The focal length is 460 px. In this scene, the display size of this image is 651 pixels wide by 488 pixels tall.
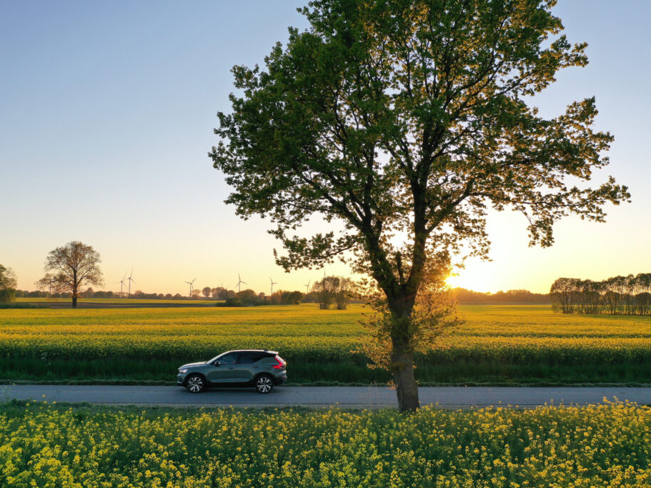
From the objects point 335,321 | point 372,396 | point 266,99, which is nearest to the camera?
point 266,99

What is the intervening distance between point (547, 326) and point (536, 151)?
4054cm

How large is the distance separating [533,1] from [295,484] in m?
12.6

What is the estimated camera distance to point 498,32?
39.8 ft

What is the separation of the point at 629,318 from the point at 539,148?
7547 cm

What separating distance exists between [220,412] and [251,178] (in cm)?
662

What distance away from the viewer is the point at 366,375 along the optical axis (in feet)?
72.1

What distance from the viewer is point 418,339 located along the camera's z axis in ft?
41.5

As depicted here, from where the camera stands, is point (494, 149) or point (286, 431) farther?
point (494, 149)

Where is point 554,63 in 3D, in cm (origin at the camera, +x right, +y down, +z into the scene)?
(616, -487, 1243)

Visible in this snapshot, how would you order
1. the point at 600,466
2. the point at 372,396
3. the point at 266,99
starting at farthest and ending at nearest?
1. the point at 372,396
2. the point at 266,99
3. the point at 600,466

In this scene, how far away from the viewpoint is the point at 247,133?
1305 centimetres

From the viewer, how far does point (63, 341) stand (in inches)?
1039

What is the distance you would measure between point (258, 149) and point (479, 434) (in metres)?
9.17

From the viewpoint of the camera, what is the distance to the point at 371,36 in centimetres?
1276

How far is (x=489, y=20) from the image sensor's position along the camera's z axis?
38.2 ft

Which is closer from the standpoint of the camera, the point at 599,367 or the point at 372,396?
the point at 372,396

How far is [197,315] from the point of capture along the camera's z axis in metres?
67.8

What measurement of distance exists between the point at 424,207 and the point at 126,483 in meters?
10.3

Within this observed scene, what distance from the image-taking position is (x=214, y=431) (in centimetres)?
931

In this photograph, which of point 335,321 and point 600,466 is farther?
point 335,321

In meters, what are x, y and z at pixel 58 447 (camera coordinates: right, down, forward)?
(-4.19, 3.19, 7.03)

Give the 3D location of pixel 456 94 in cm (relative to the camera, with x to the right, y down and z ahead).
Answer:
(367, -417, 1281)
